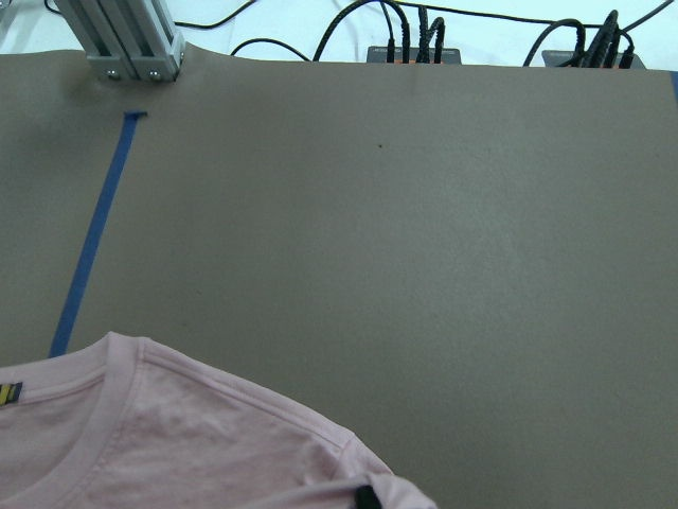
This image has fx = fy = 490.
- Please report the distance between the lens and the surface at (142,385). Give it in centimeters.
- 27.3 centimeters.
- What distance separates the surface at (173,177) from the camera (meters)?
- 0.332 meters.
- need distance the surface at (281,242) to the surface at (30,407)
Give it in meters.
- 0.167 meters.
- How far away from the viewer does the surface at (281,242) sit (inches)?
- 12.1 inches.
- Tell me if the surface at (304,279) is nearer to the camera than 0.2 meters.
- No.
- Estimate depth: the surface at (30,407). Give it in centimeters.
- 27.0 centimeters.
